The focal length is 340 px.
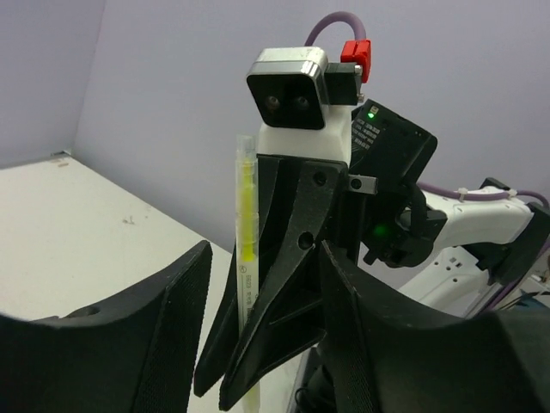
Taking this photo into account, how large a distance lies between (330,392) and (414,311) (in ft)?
1.571

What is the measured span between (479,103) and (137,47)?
72.5 cm

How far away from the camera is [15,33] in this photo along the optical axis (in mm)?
597

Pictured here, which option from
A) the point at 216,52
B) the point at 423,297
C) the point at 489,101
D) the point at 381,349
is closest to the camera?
the point at 381,349

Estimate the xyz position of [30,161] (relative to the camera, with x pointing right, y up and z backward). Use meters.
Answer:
(-0.568, 0.108, -0.752)

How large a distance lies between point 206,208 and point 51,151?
40.5 centimetres

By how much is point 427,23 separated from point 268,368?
2.152 ft

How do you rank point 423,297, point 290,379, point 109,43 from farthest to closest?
point 109,43, point 290,379, point 423,297

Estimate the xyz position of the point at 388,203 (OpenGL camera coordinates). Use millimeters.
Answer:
(92, 5, -286)

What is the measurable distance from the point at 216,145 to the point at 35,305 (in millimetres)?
458

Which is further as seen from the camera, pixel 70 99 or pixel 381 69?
pixel 70 99

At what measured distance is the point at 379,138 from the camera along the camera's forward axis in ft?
0.799

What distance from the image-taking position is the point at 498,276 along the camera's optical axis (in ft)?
1.438

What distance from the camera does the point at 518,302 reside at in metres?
0.612

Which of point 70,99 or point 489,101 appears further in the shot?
point 70,99

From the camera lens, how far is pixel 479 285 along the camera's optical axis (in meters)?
0.451

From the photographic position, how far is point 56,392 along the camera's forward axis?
4.9 cm

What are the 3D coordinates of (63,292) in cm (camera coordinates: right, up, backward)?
(-32.7, -12.5, -49.9)

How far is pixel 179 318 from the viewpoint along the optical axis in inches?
3.92

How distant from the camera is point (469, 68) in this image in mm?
600

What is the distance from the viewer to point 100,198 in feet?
2.410

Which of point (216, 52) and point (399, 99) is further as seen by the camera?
point (216, 52)

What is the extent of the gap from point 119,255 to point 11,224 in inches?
7.00
